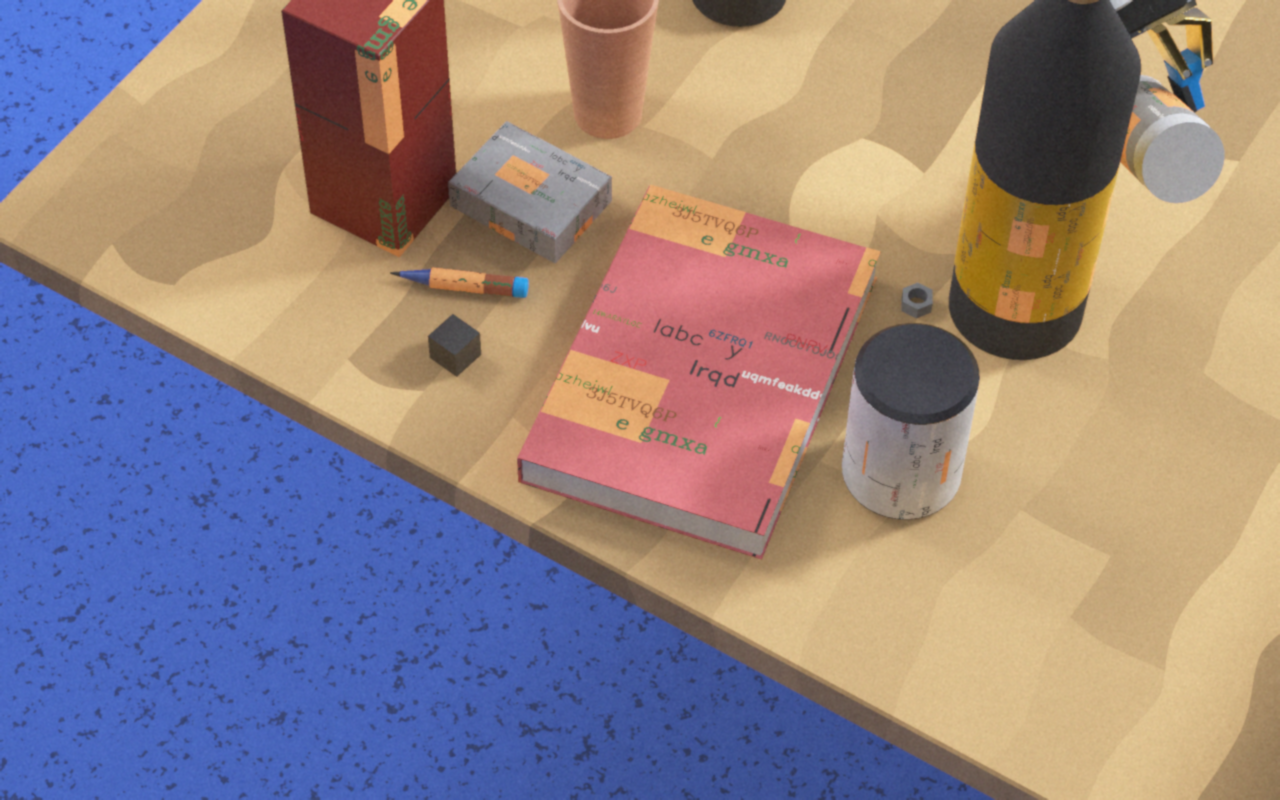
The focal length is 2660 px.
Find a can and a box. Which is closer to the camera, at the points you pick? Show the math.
Can: at (909, 420), depth ~ 154.9 cm
Box: at (530, 191), depth ~ 175.2 cm
Depths: 154.9 < 175.2
Closer to the camera: can
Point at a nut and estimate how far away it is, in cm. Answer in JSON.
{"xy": [917, 293], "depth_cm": 173.3}
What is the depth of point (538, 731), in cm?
229.4
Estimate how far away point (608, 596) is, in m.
2.37
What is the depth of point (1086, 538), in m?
1.63
